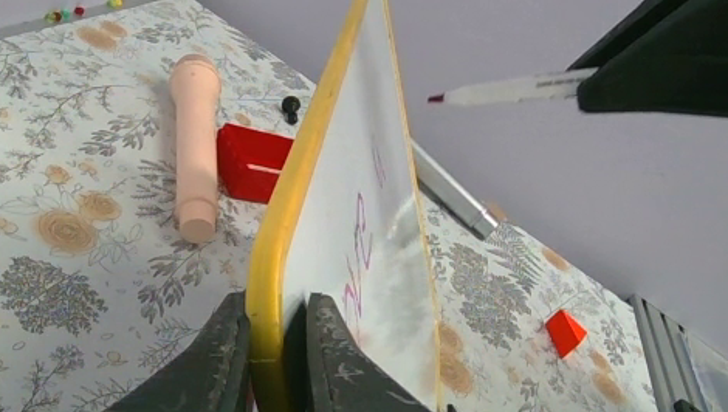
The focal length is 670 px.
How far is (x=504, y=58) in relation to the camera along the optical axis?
839 millimetres

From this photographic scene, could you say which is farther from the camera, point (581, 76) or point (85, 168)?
point (85, 168)

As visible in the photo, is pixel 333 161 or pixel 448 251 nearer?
pixel 333 161

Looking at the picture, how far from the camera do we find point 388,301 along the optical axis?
0.264 m

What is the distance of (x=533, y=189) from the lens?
2.946ft

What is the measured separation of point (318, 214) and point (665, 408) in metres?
0.669

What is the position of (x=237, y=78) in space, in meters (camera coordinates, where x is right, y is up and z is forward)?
(-0.144, 0.145, 0.747)

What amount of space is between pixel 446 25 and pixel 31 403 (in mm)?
669

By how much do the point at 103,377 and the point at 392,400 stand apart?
305mm

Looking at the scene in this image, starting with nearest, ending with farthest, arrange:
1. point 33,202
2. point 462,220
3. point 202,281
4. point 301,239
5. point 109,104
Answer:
point 301,239 < point 33,202 < point 202,281 < point 109,104 < point 462,220

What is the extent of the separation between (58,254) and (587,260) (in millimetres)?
717

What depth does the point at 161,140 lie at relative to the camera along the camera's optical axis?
22.07 inches

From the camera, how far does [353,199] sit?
0.722ft

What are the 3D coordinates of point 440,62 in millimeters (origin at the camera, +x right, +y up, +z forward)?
(93, 179, 855)

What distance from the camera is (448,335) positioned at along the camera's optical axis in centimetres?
58.4

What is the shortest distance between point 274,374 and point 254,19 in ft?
2.691

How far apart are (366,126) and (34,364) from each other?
21.6 centimetres

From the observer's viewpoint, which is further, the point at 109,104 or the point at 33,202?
the point at 109,104

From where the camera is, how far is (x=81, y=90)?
21.56 inches

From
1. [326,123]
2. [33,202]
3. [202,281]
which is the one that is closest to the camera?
[326,123]

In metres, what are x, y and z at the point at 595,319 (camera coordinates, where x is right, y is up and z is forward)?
(0.262, -0.131, 0.791)

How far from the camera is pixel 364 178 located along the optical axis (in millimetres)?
244

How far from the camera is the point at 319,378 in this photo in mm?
94
